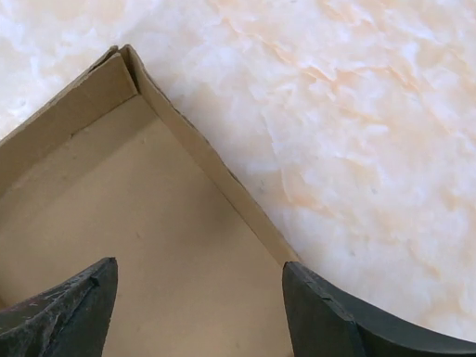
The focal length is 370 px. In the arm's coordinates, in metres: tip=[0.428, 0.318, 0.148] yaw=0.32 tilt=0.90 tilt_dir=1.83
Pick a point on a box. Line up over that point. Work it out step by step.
Box: pixel (107, 174)
Going straight down, the gripper lands at: (184, 250)
Error right in the image ~ -0.059 m
Error up in the image ~ 0.055 m
Image right, in the arm's axes = (cos(yaw), sin(yaw)) = (cos(0.32), sin(0.32)) = (0.949, 0.315)
Image up, in the arm's axes = (-sin(yaw), cos(yaw)) = (-0.315, 0.949)
Move = error right * image right + error up * image up = -0.059 * (0.949, 0.315) + 0.055 * (-0.315, 0.949) = (-0.073, 0.034) m
New position = tip + move = (0.428, 0.318) + (-0.073, 0.034) = (0.355, 0.352) m
Distance to move = sqrt((-0.073)**2 + 0.034**2) = 0.081 m
Already lined up (within 0.02 m)? 0.081 >= 0.02, so no
